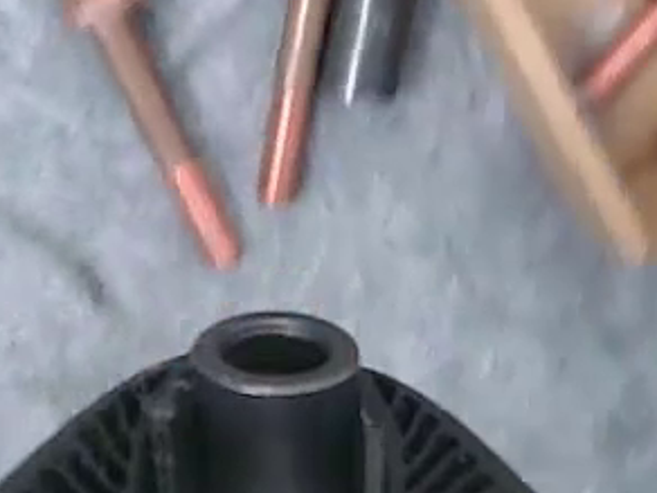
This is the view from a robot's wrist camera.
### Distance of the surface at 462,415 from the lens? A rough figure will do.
26 centimeters.

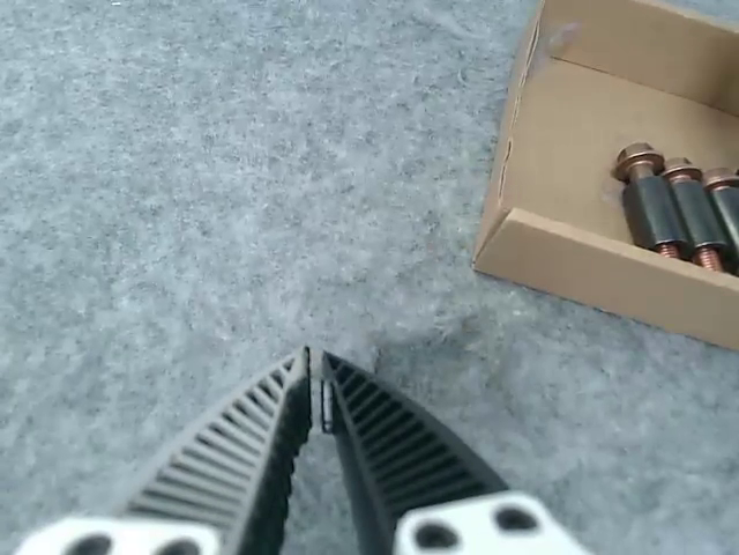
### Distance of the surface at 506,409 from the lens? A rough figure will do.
18 centimeters.

